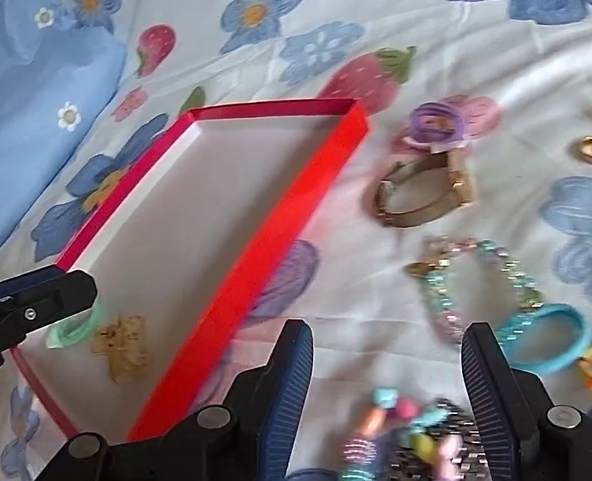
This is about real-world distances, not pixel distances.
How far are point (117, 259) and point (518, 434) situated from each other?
1.166 feet

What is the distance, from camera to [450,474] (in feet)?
0.453

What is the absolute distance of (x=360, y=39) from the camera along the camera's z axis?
462 millimetres

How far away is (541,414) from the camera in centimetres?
7.6

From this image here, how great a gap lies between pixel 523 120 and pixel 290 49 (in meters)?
0.348

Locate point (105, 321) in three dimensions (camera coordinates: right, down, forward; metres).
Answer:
(-0.148, 0.062, 0.320)

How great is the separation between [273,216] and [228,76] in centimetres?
38.7

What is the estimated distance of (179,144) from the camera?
0.438 m

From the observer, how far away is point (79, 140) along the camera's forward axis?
72.5 cm

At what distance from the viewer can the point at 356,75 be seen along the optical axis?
424mm

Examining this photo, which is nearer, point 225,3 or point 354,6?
point 354,6

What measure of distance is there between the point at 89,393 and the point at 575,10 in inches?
20.44

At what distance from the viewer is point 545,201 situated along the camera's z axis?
0.213 metres

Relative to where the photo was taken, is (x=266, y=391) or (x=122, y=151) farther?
(x=122, y=151)

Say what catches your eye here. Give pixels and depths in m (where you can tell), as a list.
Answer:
- colourful bead bracelet (396,475)
- gold watch (425,190): 0.267 m
- box (257,271): 0.255 m
- blue bangle (549,336)
- bead necklace (469,293)
- purple hair tie (436,125)

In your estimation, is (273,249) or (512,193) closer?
(512,193)

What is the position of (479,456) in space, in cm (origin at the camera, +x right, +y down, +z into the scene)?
(6.4, 8.2, 14.3)

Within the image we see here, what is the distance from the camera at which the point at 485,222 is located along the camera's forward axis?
226mm
